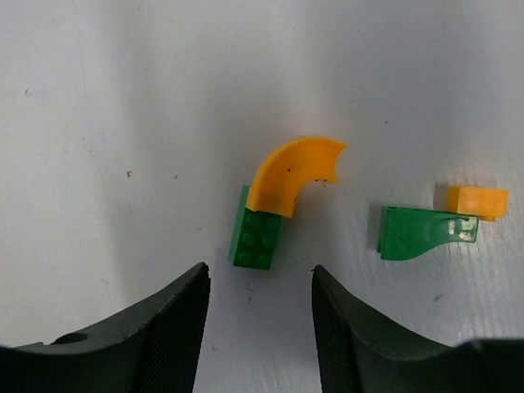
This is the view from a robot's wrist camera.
If the image were flipped left-to-right, on which side of the small orange block at [485, 202] would the small green brick at [253, 244] be, right or left?
right
If a box is put right beside the small green brick at [253, 244] on its right-hand side in the picture, is it horizontally closer to the small orange block at [485, 202] than the small green brick at [253, 244] is?
yes
